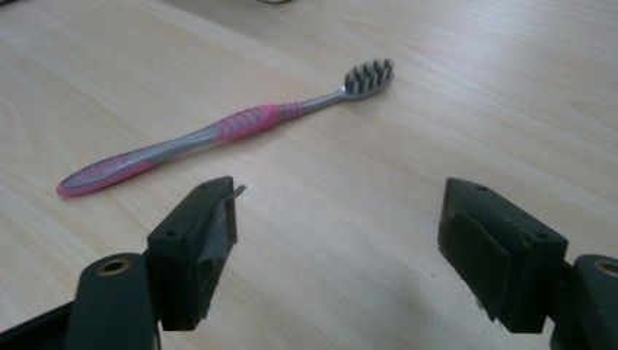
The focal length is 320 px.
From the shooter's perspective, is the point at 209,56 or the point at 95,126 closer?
the point at 95,126

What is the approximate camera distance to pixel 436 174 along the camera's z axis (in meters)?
0.154

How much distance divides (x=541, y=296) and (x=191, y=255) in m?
0.074

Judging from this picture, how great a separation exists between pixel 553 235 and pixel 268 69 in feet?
0.575

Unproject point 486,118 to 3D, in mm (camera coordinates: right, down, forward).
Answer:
(95, -30, 169)

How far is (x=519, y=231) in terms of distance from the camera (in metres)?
0.066

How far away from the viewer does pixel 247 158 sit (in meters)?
0.166

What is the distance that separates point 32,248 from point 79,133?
0.069m

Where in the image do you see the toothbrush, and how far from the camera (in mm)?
(220,134), 165 mm

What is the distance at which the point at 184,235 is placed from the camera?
65 millimetres

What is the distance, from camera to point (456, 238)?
87 mm

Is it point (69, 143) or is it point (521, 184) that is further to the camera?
point (69, 143)

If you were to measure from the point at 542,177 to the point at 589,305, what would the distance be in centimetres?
11.5

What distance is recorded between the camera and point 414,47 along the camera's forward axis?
0.667 ft

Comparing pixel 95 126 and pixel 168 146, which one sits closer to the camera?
pixel 168 146

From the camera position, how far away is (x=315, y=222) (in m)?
0.145

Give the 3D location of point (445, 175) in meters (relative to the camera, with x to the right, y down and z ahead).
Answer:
(0.066, 0.000, 0.153)

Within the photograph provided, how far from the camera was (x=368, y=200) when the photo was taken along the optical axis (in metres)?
0.149
